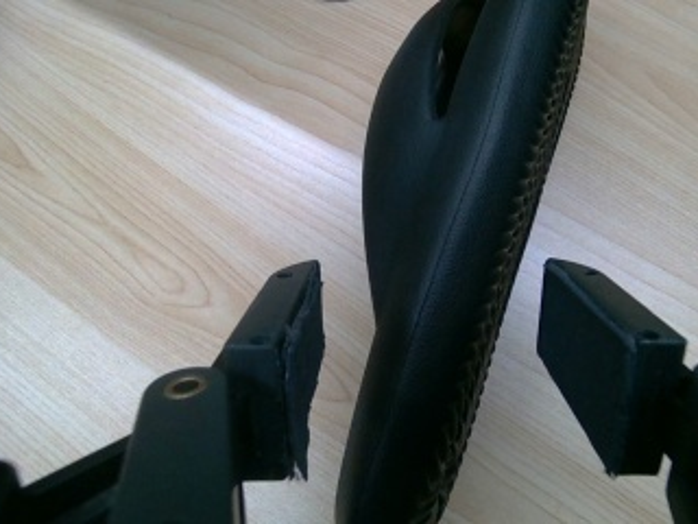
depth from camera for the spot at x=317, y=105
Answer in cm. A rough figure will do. approx. 25 cm
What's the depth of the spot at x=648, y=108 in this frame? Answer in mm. approx. 240 mm
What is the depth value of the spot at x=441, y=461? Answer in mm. approx. 112 mm
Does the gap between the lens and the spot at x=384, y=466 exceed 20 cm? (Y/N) N
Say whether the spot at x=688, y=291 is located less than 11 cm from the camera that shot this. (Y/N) N
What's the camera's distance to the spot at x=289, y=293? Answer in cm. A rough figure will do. approx. 9 cm
